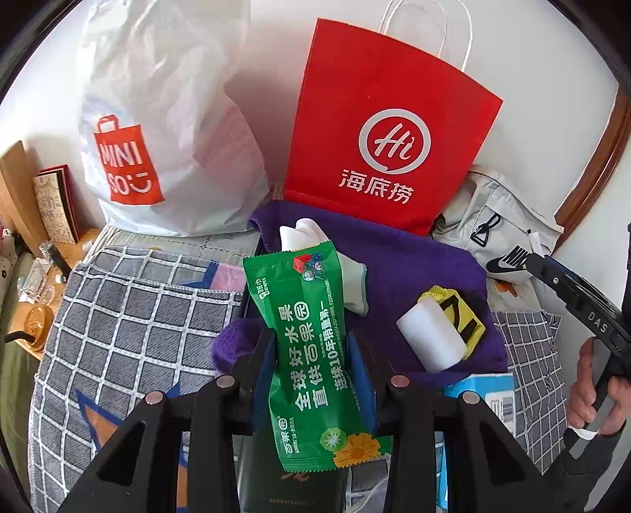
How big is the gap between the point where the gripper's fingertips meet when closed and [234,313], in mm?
141

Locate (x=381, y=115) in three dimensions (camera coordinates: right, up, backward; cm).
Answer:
(7.3, 16.9, -20.9)

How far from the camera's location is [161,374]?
18.9 centimetres

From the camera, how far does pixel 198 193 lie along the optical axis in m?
0.22

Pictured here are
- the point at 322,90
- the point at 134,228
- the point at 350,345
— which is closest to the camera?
the point at 350,345

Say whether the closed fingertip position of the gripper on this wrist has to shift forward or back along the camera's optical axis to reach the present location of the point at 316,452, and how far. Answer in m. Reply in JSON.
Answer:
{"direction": "back", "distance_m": 0.041}

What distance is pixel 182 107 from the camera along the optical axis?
136 mm

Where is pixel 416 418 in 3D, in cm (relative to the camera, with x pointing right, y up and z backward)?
(3.2, -4.4, -6.0)

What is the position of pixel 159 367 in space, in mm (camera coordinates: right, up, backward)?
(-151, -92, -193)

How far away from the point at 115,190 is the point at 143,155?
2.93 inches

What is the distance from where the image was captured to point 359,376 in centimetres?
9.4

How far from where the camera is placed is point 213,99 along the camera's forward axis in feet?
0.49

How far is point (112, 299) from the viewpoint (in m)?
0.21

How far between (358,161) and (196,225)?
20.4cm

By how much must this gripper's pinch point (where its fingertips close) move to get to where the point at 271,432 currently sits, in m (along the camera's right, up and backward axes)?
(-0.026, -0.070, -0.004)

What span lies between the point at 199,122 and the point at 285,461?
0.770ft

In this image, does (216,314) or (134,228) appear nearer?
(216,314)

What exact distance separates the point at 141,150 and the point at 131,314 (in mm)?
172

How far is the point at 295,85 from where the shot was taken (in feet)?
0.86

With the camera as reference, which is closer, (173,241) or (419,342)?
(419,342)

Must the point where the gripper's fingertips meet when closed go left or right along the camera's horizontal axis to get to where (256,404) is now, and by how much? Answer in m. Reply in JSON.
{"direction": "left", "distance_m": 0.019}

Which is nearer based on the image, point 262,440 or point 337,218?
point 262,440

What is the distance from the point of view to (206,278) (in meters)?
0.26

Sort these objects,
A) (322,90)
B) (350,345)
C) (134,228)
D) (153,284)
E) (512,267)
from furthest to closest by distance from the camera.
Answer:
(512,267) > (134,228) > (153,284) > (322,90) > (350,345)

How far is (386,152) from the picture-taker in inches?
9.68

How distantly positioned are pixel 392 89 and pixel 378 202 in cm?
15.3

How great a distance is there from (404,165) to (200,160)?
0.23 m
